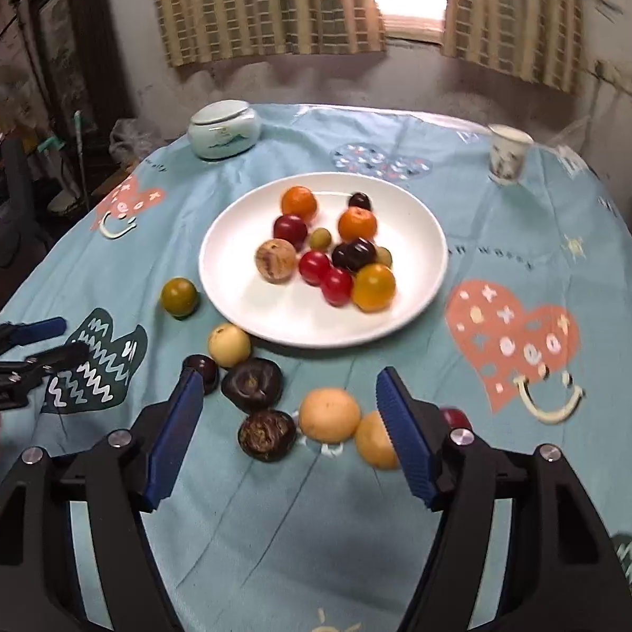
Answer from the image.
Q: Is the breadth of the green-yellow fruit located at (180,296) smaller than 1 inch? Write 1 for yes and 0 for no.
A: 0
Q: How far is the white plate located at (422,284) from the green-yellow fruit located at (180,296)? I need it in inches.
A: 9.3 inches
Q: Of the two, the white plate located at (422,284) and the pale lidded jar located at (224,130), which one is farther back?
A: the pale lidded jar
